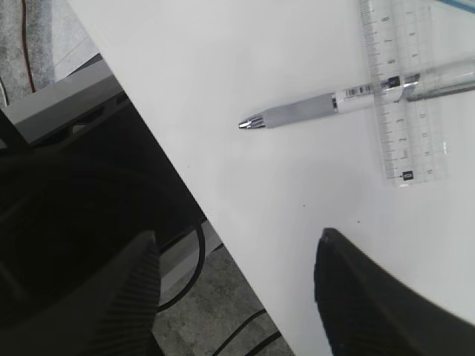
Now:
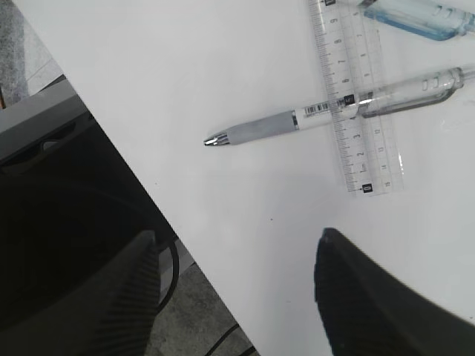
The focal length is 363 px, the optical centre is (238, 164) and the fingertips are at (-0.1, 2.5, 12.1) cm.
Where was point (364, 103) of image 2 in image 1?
[409, 85]
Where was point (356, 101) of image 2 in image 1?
[401, 83]
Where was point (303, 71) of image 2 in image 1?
[347, 51]
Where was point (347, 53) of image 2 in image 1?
[395, 32]
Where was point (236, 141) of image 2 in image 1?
[272, 124]
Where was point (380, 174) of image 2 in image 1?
[422, 161]
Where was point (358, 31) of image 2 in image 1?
[408, 8]
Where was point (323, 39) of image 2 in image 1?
[370, 17]
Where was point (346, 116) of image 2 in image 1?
[389, 99]
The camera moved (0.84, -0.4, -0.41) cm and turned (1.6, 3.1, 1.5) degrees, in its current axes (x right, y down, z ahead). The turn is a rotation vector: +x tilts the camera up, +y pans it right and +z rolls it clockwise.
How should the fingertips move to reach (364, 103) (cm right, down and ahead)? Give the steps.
Match in image 1: (409, 85)
Lens distortion: small
Corrected for the turn = (409, 85) rotated by (-1.6, -3.1, -1.5) degrees = (383, 93)
Disparity in x = 383 - 364 = 19 px
Pixels from centre = 383 - 238 = 145 px
Depth = (focal length * move right - pixels from centre * move ahead) / disparity = (363 * 0.84 - 145 * (-0.41)) / 19 = (304.92 - (-59.45)) / 19 = 364.37 / 19 = 19.2 cm
Right of the camera = (x - centre x) * depth / focal length = (364 - 238) * 19.2 / 363 = 6.7 cm
Down from the camera = (y - centre y) * depth / focal length = (103 - 164) * 19.2 / 363 = -3.2 cm
Offset = (right, down, depth) - fingertips = (6.7, -3.2, 19.2) - (-0.1, 2.5, 12.1) = (6.8, -5.7, 7.1) cm
Between the fingers? no
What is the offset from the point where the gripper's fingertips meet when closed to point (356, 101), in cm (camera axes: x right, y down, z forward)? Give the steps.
Match in image 1: (401, 83)
Lens distortion: small
Corrected for the turn = (401, 83) rotated by (-1.6, -3.1, -1.5) degrees = (375, 91)
Disparity in x = 375 - 356 = 19 px
Pixels from centre = 375 - 238 = 137 px
Depth = (focal length * move right - pixels from centre * move ahead) / disparity = (363 * 0.84 - 137 * (-0.41)) / 19 = (304.92 - (-56.17)) / 19 = 361.09 / 19 = 19.0 cm
Right of the camera = (x - centre x) * depth / focal length = (356 - 238) * 19.0 / 363 = 6.2 cm
Down from the camera = (y - centre y) * depth / focal length = (101 - 164) * 19.0 / 363 = -3.3 cm
Offset = (right, down, depth) - fingertips = (6.2, -3.3, 19.0) - (-0.1, 2.5, 12.1) = (6.3, -5.8, 6.9) cm
Between the fingers? no
